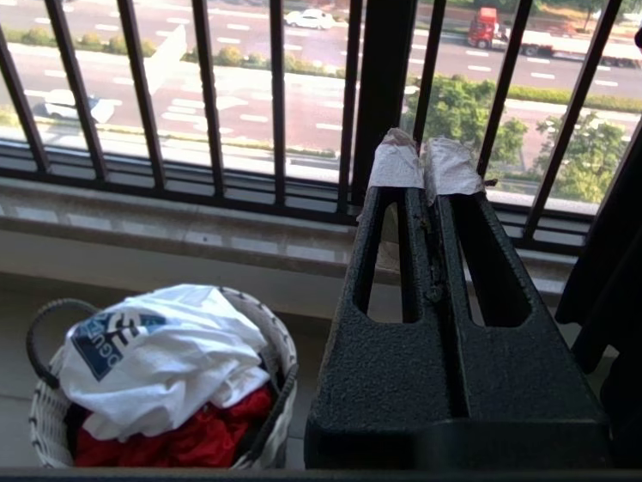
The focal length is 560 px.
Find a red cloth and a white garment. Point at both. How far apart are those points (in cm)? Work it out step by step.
Red cloth: pixel (202, 444), depth ≈ 75.4 cm
White garment: pixel (160, 356), depth ≈ 76.6 cm
Difference in the image plane ≈ 13.1 cm
Depth difference = 76.6 − 75.4 = 1.2 cm
Total distance = √(difference in the image plane² + depth difference²) = √(13.1² + 1.2²) = 13.2 cm
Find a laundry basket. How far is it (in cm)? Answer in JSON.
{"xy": [263, 457], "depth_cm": 79.2}
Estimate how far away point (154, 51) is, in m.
0.996
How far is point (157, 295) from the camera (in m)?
0.883
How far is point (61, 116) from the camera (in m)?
1.127
